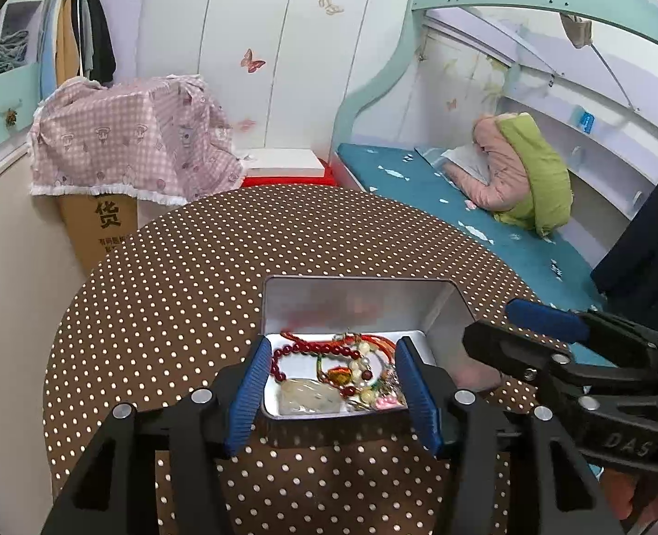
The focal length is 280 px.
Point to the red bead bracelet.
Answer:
[314,349]

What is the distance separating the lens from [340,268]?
30.2 centimetres

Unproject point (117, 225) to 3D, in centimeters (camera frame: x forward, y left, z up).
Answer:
(77.6, 73.5, 14.7)

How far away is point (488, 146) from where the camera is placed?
1.170m

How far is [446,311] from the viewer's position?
211 mm

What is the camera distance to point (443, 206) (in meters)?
1.154

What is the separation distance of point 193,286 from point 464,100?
1.943 m

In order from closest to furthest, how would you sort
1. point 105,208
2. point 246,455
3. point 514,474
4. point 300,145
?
point 514,474 → point 246,455 → point 105,208 → point 300,145

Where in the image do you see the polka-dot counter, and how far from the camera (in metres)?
[241,250], 0.298 metres

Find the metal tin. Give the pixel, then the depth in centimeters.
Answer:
(356,305), 20.7 centimeters

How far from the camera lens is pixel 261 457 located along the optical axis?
0.490 feet

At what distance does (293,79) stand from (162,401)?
152.0 cm

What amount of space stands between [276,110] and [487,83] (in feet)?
4.627

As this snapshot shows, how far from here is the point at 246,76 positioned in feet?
3.789

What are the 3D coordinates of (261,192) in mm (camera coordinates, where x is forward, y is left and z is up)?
(403, 100, 111)

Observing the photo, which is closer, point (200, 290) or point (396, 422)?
point (396, 422)

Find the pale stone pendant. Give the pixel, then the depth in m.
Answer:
[310, 395], 0.186 m

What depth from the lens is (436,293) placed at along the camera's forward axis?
21.3 centimetres

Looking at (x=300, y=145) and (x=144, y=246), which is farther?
(x=300, y=145)

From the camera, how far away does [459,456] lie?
0.050 metres

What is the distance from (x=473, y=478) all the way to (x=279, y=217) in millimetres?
348
